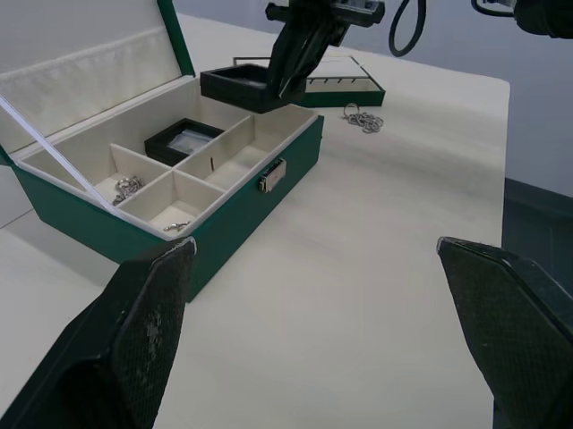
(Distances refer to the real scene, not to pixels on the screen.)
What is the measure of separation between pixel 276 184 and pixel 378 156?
0.532ft

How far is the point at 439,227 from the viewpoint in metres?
0.334

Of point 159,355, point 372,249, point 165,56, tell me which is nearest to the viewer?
point 159,355

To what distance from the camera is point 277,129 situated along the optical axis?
0.392 m

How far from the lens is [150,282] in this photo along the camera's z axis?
7.1 centimetres

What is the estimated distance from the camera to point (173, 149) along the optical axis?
358mm

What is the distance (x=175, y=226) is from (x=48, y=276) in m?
0.098

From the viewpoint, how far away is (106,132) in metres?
0.325

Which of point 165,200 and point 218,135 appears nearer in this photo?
point 165,200

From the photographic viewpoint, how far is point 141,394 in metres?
0.064

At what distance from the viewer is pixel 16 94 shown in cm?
27.8

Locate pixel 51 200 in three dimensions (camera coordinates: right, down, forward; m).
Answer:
(-0.176, -0.010, 0.262)

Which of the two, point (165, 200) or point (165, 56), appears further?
point (165, 56)

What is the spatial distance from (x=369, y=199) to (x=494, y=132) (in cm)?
26.6

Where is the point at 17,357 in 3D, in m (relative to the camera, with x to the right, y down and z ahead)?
(-0.164, 0.088, 0.214)

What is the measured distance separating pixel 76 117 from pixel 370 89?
15.44 inches

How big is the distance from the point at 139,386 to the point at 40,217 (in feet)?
0.967

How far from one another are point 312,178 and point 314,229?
7.8cm

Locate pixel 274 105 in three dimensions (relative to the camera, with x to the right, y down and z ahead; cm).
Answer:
(-0.9, -9.3, 30.1)

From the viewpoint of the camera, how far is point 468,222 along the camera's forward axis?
34.1 cm

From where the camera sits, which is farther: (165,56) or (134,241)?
(165,56)

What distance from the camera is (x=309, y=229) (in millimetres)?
319

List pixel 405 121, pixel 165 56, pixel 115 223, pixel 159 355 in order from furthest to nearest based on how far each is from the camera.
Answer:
pixel 405 121, pixel 165 56, pixel 115 223, pixel 159 355
